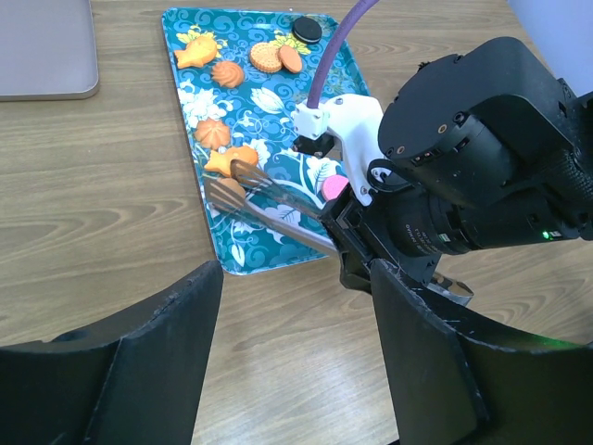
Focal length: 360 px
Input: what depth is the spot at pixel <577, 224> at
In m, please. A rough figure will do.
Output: Its depth is about 0.17 m.
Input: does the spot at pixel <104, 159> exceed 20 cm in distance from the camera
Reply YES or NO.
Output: YES
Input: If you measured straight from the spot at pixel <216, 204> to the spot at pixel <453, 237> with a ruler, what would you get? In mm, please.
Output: The distance is about 239 mm.
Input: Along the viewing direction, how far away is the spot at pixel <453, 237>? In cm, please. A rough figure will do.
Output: 22 cm, roughly.
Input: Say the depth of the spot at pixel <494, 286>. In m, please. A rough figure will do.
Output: That's 0.47 m.
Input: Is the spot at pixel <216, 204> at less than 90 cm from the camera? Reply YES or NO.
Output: YES
